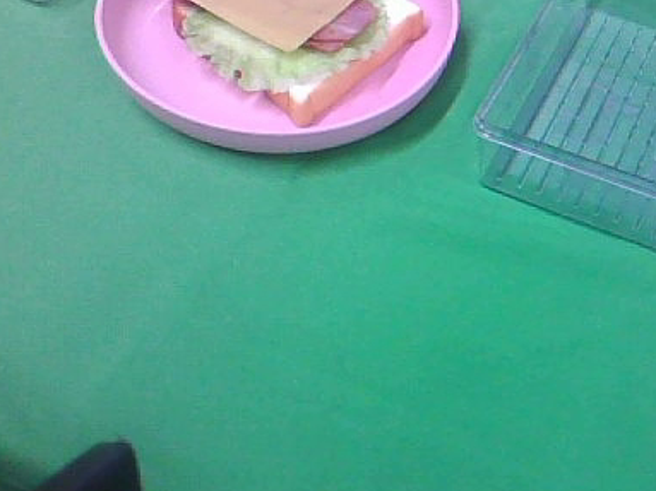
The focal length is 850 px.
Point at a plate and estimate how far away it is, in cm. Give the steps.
Pixel: (163, 74)
Opposite edges: (96, 26), (458, 26)
Size in pixels = 458 - 96 = 362 px
Actual size: about 20.0 cm
Distance from the camera = focal length * actual size / size in pixels = 850 * 20.0 / 362 = 47.0 cm
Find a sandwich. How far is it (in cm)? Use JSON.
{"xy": [295, 24], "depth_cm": 47.8}
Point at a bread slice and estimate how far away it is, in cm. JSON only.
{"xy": [304, 101], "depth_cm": 46.2}
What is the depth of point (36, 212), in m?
0.436
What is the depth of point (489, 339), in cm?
40.5
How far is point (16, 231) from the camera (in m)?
0.428
